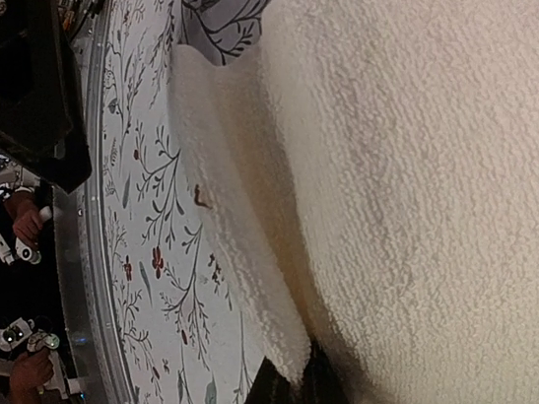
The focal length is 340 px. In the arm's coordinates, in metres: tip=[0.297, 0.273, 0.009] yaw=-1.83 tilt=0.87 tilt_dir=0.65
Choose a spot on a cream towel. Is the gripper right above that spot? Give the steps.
Cream towel: pixel (396, 160)
Going straight down, the gripper lands at: (296, 359)
Error right in the picture ≈ 0.035 m
Error up in the picture ≈ 0.056 m
Picture right, in the arm's axes = (cos(yaw), sin(yaw)) = (cos(-1.83), sin(-1.83)) = (-0.256, -0.967)
Picture up, in the arm's axes = (-sin(yaw), cos(yaw)) = (0.967, -0.256)
Move = error right × picture right + error up × picture up = 0.035 × (-0.256, -0.967) + 0.056 × (0.967, -0.256) = (0.045, -0.048) m
New position = tip + move = (0.297, 0.273) + (0.045, -0.048) = (0.342, 0.225) m
Distance to move = √(0.045² + (-0.048)²) = 0.066 m
Lined up (within 0.02 m)? 0.066 ≥ 0.02, so no
